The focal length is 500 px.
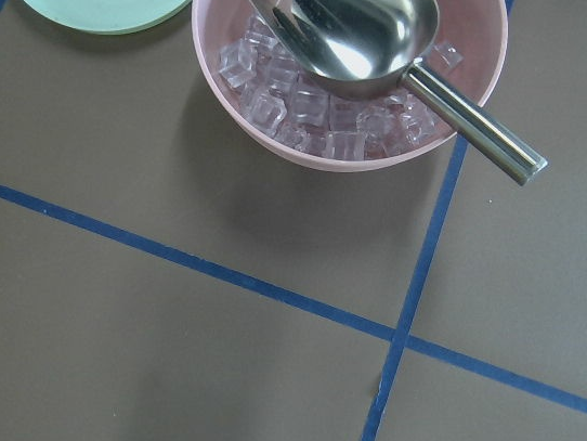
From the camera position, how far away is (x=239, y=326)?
37.1cm

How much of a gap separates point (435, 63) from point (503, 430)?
0.270m

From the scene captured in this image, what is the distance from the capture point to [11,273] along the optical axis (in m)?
0.370

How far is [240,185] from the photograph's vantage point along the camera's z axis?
39.0 centimetres

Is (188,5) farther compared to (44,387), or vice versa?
(188,5)

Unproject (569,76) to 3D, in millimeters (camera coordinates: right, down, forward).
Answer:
(226, -118, 419)

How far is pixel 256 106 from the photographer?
347 mm

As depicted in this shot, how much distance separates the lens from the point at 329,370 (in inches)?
14.49

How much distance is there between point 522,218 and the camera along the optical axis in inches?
15.55

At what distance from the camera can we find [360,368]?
369 mm

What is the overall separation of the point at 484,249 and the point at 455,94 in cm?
14.4

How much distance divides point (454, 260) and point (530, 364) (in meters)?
0.093

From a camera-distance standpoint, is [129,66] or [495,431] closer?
[495,431]

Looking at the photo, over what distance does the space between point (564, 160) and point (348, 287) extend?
20.2cm

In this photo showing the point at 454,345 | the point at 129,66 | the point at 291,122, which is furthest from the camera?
the point at 129,66

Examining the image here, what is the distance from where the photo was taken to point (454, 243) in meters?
0.389

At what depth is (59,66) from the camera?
40.2 centimetres

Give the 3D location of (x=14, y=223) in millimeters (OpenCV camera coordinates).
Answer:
(-214, 2, 377)

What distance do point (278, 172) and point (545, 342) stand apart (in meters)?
0.237

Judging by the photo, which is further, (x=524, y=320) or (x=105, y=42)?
(x=105, y=42)

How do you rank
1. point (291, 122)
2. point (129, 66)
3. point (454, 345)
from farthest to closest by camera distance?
point (129, 66)
point (454, 345)
point (291, 122)

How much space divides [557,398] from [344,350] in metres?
0.159

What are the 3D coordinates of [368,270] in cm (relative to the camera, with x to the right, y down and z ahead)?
(5.7, 3.8, 38.2)
